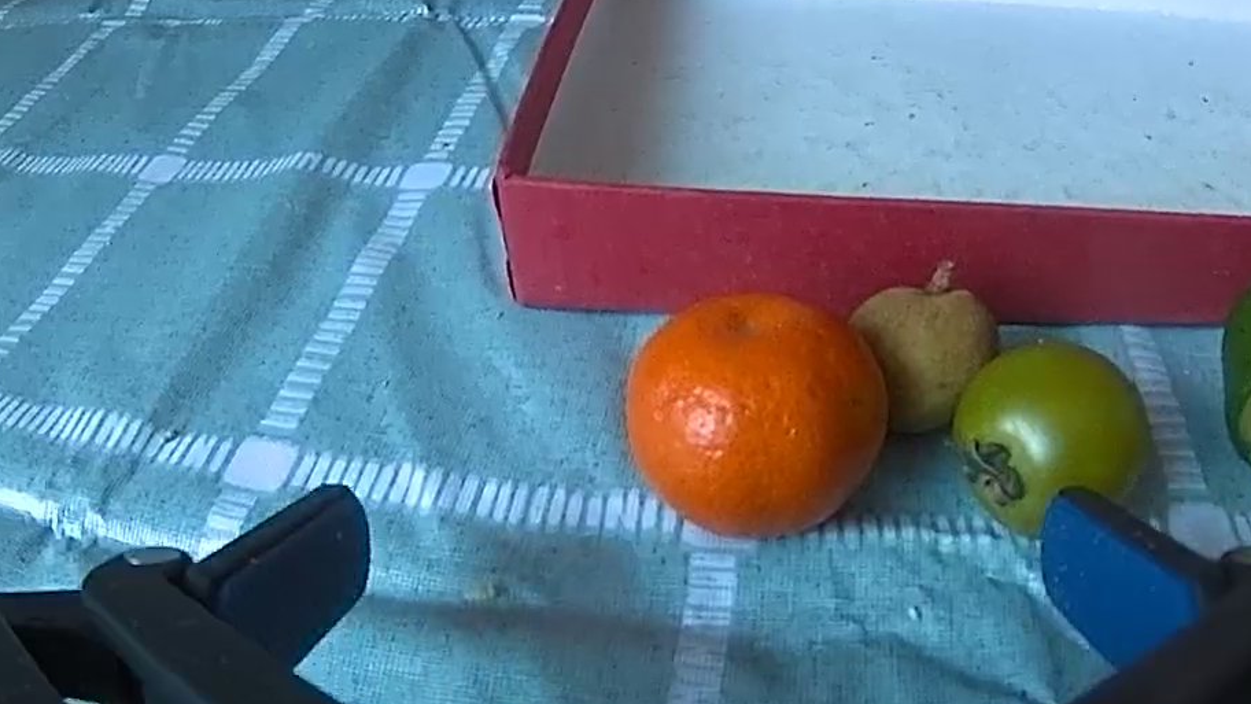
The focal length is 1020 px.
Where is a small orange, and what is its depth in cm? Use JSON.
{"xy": [756, 408], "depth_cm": 15.8}
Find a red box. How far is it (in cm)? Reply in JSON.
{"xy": [711, 129], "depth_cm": 28.4}
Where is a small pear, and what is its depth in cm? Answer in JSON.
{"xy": [932, 339], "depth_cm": 18.2}
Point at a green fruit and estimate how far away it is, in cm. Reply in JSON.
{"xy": [1047, 420], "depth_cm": 16.0}
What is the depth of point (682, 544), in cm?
17.2
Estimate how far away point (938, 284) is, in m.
0.190
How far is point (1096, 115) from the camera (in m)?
0.294
